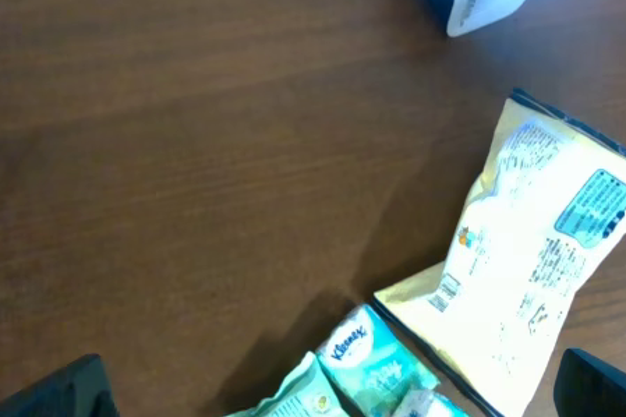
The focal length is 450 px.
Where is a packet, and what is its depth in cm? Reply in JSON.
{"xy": [565, 187], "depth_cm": 33.3}
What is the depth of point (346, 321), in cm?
30.8
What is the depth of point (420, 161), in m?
0.38
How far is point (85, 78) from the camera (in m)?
0.38
